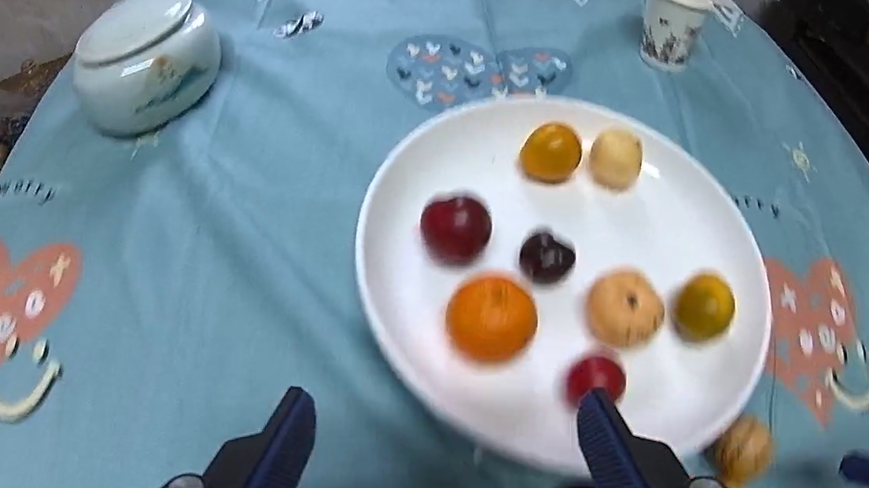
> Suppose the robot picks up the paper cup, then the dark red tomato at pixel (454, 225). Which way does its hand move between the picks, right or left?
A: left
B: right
A
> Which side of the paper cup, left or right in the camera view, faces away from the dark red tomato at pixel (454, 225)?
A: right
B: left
A
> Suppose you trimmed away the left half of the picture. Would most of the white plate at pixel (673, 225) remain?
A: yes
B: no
A
